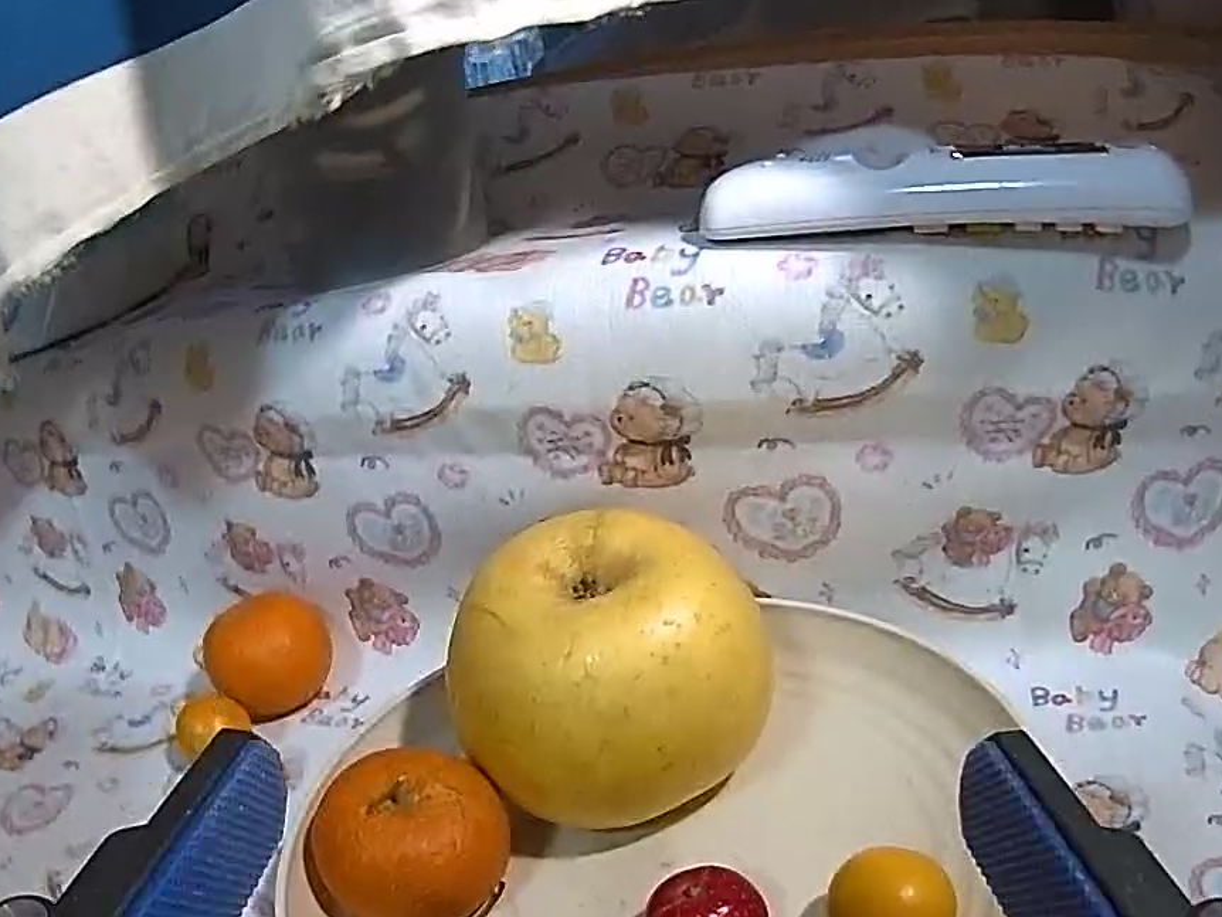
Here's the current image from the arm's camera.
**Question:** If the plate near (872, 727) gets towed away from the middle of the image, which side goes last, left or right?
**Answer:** left

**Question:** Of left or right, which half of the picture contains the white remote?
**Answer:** right

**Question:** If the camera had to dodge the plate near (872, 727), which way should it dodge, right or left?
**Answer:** left

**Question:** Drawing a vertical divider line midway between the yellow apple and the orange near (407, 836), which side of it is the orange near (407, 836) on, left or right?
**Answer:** left

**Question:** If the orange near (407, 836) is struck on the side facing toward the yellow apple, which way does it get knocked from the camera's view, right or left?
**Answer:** left

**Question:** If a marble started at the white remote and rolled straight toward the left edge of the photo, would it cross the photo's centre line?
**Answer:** yes

